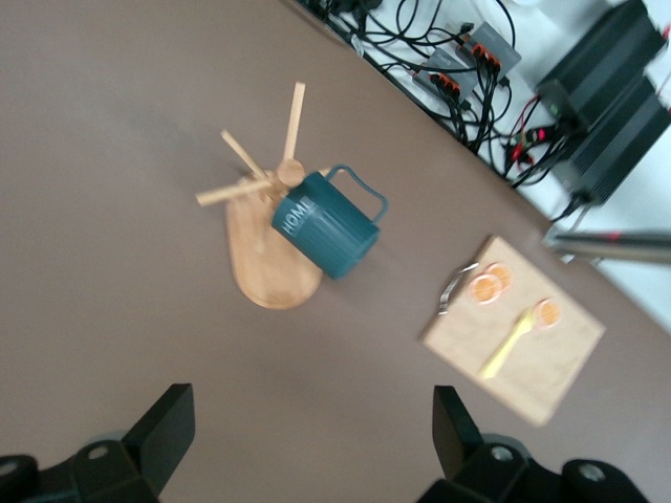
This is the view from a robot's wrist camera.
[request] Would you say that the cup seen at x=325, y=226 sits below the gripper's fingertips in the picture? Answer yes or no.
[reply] No.
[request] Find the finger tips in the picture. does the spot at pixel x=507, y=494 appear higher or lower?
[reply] The spot at pixel x=507, y=494 is lower in the picture.
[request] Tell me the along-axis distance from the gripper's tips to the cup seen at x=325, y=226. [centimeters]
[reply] The cup seen at x=325, y=226: 26.2 centimeters.
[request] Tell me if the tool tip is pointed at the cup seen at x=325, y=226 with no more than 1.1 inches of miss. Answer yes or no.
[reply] no
